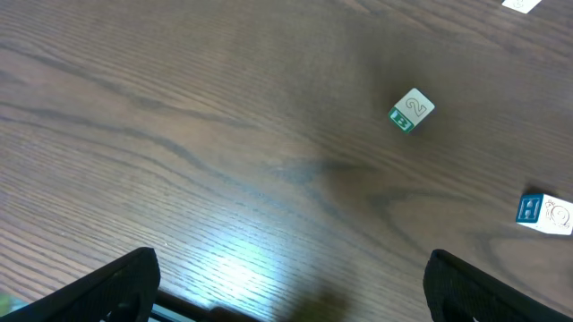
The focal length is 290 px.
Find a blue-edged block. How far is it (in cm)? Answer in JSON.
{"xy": [544, 213], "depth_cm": 26.9}
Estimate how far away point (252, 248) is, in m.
0.310
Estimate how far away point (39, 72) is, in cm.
36.3
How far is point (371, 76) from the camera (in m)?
0.336
